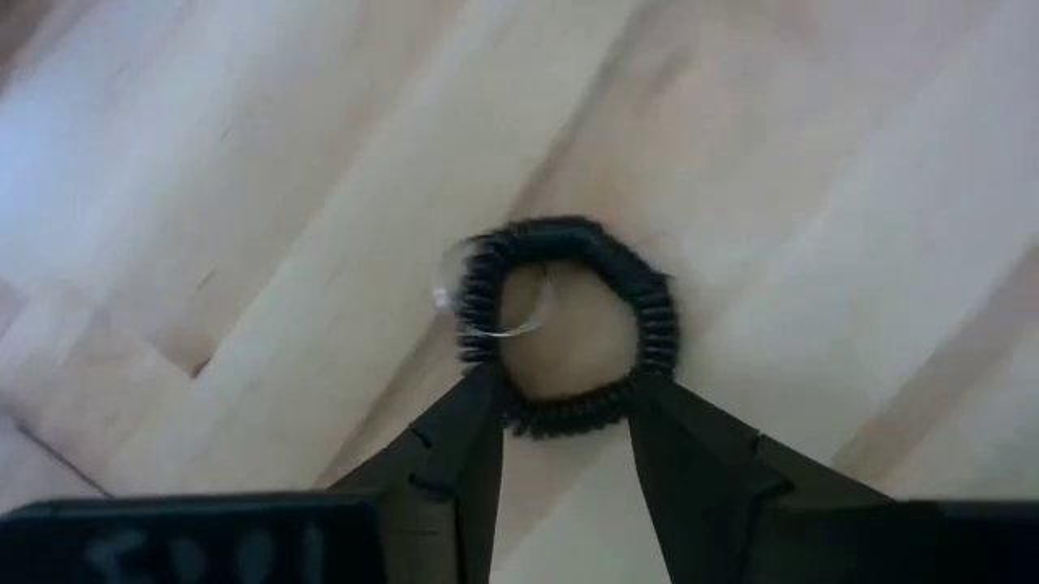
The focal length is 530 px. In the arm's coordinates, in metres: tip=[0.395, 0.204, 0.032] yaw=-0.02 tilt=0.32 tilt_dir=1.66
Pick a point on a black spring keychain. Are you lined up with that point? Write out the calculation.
Black spring keychain: pixel (564, 344)
Spot straight below the gripper: (566, 366)
Error right in the image ≈ -0.001 m
Error up in the image ≈ 0.006 m
Image right, in the arm's axes = (cos(yaw), sin(yaw)) = (cos(-0.02), sin(-0.02)) = (1.000, -0.020)
Image up, in the arm's axes = (-sin(yaw), cos(yaw)) = (0.020, 1.000)
Move = error right × image right + error up × image up = -0.001 × (1.000, -0.020) + 0.006 × (0.020, 1.000) = (-0.001, 0.006) m
Target = tip + move = (0.395, 0.204) + (-0.001, 0.006) = (0.394, 0.210) m
Length of the move = √((-0.001)² + 0.006²) = 0.006 m
Lined up (within 0.02 m)? 0.006 < 0.02, so yes
